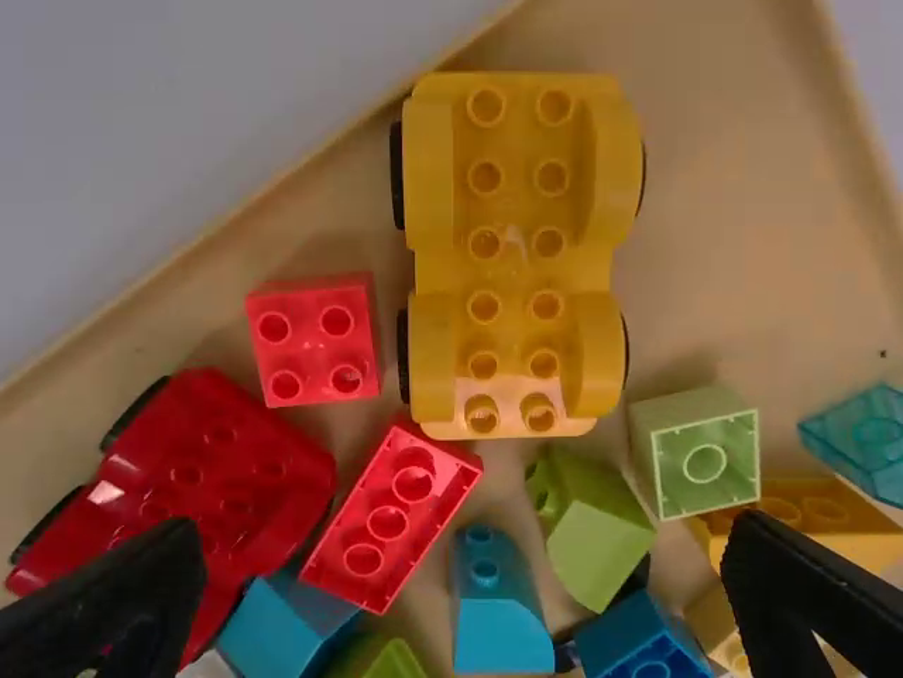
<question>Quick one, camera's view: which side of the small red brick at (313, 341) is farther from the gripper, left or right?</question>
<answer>left</answer>
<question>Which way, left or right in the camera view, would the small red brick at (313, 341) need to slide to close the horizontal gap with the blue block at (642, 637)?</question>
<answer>right</answer>
